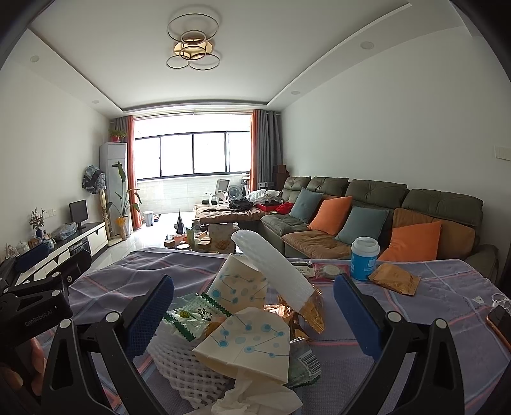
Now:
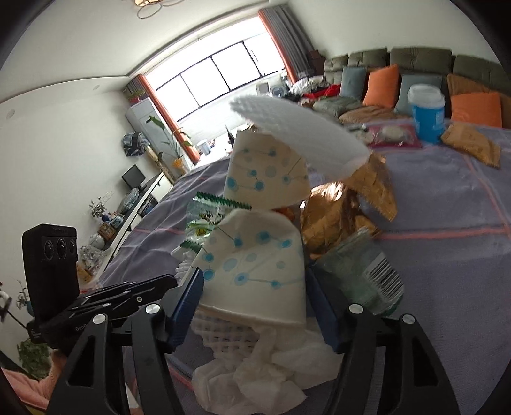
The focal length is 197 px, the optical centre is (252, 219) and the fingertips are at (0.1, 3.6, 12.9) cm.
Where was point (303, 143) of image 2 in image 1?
[279, 283]
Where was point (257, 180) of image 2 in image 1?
[235, 297]
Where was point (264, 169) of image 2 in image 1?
[241, 290]
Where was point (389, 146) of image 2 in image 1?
[326, 281]
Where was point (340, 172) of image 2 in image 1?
[296, 305]
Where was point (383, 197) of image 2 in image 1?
[316, 319]
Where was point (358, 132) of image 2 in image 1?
[304, 266]
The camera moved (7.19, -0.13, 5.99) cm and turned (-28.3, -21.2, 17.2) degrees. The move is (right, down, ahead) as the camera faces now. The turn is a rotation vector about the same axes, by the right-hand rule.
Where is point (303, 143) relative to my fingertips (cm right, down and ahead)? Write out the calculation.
In image 1: (279, 283)
Lens distortion: small
With the camera's turn undone = (279, 283) rotated by (28.3, 21.2, -17.2) degrees = (365, 161)
Parallax in x = 365 - 303 = 62 px
Pixels from centre = 365 - 252 = 113 px
Depth = (focal length * move right - pixels from centre * move ahead) / parallax = (197 * 7.19 - 113 * 5.99) / 62 = (1416.43 - 676.87) / 62 = 739.56 / 62 = 11.9 cm
Right of the camera ~ 3.4 cm
Down from the camera ~ -5.1 cm
From the fingertips = (right, down, depth) - fingertips = (3.4, -5.1, 11.9) - (0.1, 3.6, 12.9) = (3.3, -8.7, -1.0) cm
Is that point where the fingertips would close? no
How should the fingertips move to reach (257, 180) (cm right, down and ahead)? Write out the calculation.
In image 1: (235, 297)
Lens distortion: small
With the camera's turn undone = (235, 297) rotated by (28.3, 21.2, -17.2) degrees = (318, 188)
Parallax in x = 318 - 257 = 61 px
Pixels from centre = 318 - 252 = 66 px
Depth = (focal length * move right - pixels from centre * move ahead) / parallax = (197 * 7.19 - 66 * 5.99) / 61 = (1416.43 - 395.34) / 61 = 1021.09 / 61 = 16.7 cm
Right of the camera = (x - centre x) * depth / focal length = (257 - 252) * 16.7 / 197 = 0.4 cm
Down from the camera = (y - centre y) * depth / focal length = (180 - 219) * 16.7 / 197 = -3.3 cm
From the fingertips = (right, down, depth) - fingertips = (0.4, -3.3, 16.7) - (0.1, 3.6, 12.9) = (0.3, -6.9, 3.8) cm
Is that point where the fingertips would close? no
